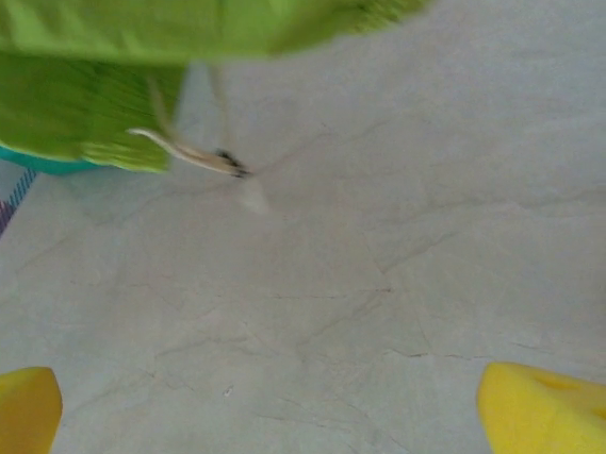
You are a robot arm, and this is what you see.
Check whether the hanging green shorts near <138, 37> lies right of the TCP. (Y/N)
N
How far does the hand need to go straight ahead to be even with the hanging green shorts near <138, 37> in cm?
11.3 cm
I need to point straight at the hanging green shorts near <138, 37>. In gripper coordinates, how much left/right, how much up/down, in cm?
left: 5.0 cm, up: 6.8 cm
